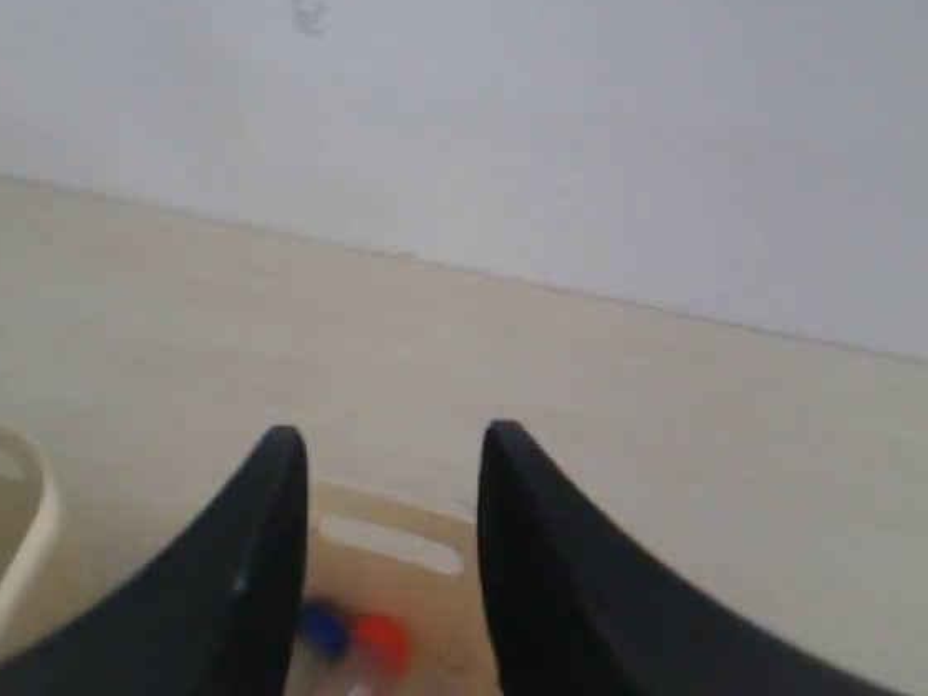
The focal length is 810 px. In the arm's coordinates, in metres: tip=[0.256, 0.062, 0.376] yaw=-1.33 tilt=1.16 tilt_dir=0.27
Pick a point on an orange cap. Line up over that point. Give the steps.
Orange cap: pixel (383, 637)
Going straight down, the gripper lands: below the image
Gap right in the image ~ -0.017 m
Gap up in the image ~ 0.132 m
Image right, in the arm's axes = (cos(yaw), sin(yaw)) = (cos(-1.33), sin(-1.33)) = (0.238, -0.971)
Image up, in the arm's axes = (-sin(yaw), cos(yaw)) = (0.971, 0.238)
Move = gap right * image right + gap up * image up = -0.017 * (0.238, -0.971) + 0.132 * (0.971, 0.238) = (0.124, 0.048) m
Target = tip + move = (0.256, 0.062) + (0.124, 0.048) = (0.380, 0.110) m
Distance to move = sqrt(0.124**2 + 0.048**2) = 0.133 m
Already lined up (within 0.02 m)? 0.133 >= 0.02, so no
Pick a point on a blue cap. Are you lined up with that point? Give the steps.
Blue cap: pixel (319, 623)
Going straight down, the gripper lands: below the image
Gap right in the image ~ -0.054 m
Gap up in the image ~ 0.136 m
Image right, in the arm's axes = (cos(yaw), sin(yaw)) = (cos(-1.33), sin(-1.33)) = (0.238, -0.971)
Image up, in the arm's axes = (-sin(yaw), cos(yaw)) = (0.971, 0.238)
Move = gap right * image right + gap up * image up = -0.054 * (0.238, -0.971) + 0.136 * (0.971, 0.238) = (0.119, 0.085) m
Target = tip + move = (0.256, 0.062) + (0.119, 0.085) = (0.375, 0.147) m
Distance to move = sqrt(0.119**2 + 0.085**2) = 0.146 m
Lined up (within 0.02 m)? 0.146 >= 0.02, so no
